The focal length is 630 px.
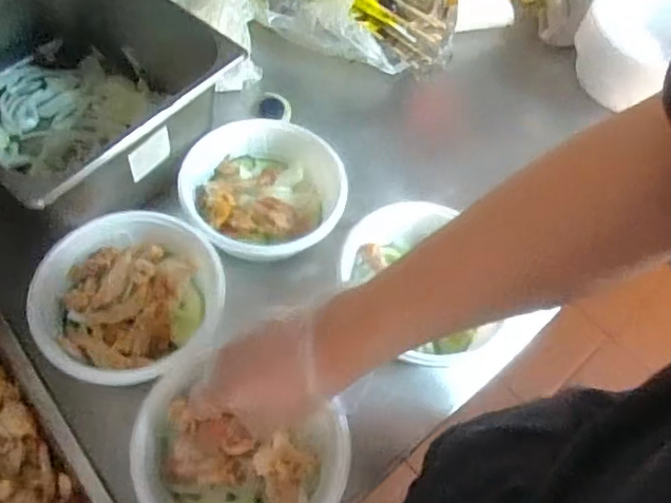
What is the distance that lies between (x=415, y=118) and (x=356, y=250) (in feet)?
0.809

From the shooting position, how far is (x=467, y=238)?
1.323 feet

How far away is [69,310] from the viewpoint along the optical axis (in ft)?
1.868

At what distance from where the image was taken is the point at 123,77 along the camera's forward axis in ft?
2.420

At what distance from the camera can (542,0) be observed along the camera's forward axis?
94.7 centimetres

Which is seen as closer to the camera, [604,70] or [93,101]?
[93,101]

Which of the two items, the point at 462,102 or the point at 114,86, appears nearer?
the point at 114,86

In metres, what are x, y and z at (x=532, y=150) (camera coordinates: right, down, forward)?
(0.244, -0.127, 0.795)

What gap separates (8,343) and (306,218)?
12.15 inches

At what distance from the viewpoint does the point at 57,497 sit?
1.632 feet

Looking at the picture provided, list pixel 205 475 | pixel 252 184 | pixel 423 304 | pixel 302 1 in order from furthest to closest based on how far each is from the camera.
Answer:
pixel 302 1, pixel 252 184, pixel 205 475, pixel 423 304

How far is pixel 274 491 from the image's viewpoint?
531mm

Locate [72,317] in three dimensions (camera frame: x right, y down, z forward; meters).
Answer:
(-0.243, 0.061, 0.570)

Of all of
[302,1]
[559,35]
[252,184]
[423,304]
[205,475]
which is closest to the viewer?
[423,304]

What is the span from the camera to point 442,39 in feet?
2.813

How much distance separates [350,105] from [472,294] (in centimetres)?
45.6

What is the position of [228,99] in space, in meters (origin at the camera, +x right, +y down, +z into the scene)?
(-0.132, -0.188, 0.765)

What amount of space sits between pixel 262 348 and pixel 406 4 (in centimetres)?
58.3

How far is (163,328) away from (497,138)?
1.576 feet

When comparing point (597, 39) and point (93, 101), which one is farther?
point (597, 39)

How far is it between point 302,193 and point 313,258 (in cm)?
7.3

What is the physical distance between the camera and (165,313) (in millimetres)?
569

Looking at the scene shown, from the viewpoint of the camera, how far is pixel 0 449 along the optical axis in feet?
1.687
